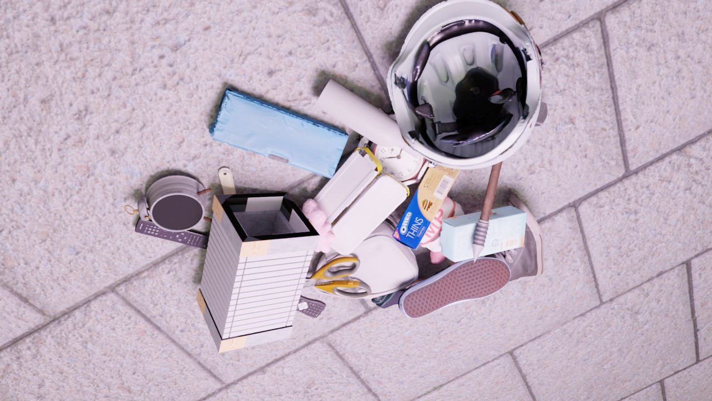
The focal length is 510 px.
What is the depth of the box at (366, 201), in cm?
94.6
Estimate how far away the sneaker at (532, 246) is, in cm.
112.3
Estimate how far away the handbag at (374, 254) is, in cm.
107.9
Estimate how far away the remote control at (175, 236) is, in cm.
96.1
